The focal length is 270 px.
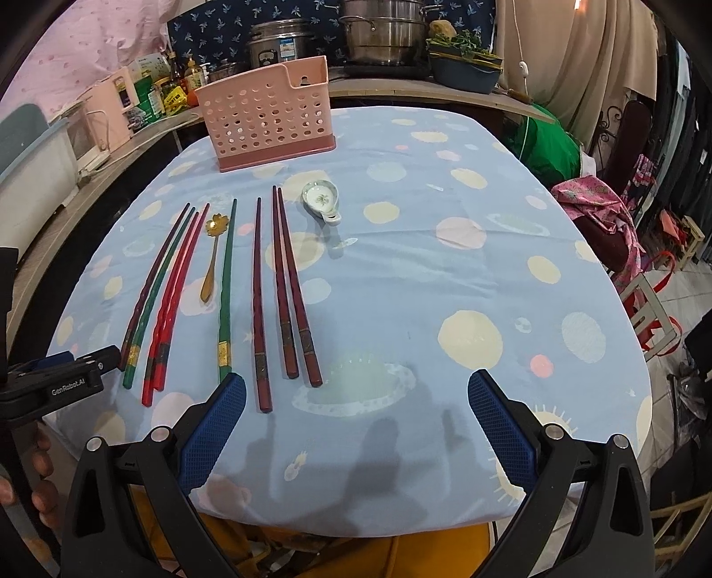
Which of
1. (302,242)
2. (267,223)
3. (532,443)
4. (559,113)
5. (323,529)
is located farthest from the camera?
(559,113)

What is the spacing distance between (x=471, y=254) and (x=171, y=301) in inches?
10.71

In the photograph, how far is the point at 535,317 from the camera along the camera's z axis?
0.601 feet

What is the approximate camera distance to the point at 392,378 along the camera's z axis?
16.7cm

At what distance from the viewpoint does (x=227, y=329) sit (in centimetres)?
18.9

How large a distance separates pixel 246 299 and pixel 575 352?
265mm

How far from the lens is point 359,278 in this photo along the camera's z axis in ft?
0.70

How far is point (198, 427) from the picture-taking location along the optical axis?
0.231ft

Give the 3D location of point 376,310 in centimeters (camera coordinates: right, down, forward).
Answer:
(1.3, 0.8, 19.7)

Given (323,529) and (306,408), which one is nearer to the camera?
(323,529)

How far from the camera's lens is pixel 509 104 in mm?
563

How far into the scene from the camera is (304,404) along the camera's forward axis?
0.16 metres

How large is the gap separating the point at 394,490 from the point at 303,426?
0.07 meters

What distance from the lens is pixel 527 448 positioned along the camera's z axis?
61 millimetres

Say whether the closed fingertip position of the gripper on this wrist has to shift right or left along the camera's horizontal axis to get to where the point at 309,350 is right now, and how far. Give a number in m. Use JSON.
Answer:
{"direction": "left", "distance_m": 0.033}

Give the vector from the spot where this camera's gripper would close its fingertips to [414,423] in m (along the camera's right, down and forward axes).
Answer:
(0.032, 0.037, 0.019)

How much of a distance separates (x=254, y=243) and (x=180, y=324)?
0.10m

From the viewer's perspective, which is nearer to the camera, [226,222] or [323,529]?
[323,529]

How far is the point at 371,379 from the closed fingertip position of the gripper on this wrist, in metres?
0.04

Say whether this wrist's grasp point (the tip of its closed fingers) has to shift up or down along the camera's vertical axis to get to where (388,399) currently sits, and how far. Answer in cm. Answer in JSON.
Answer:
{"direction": "down", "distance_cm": 2.4}

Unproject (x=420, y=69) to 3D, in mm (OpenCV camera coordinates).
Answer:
(197, -728, 631)

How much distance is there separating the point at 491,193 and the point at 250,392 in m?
0.32

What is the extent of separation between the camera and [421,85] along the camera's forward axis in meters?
0.61

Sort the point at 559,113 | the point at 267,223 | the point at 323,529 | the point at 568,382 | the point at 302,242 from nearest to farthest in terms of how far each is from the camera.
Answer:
the point at 323,529
the point at 568,382
the point at 302,242
the point at 267,223
the point at 559,113

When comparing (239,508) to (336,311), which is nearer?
(239,508)

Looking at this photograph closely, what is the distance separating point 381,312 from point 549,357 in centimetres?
13.2

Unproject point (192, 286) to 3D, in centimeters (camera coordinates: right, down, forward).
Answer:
(-15.3, -1.1, 22.3)
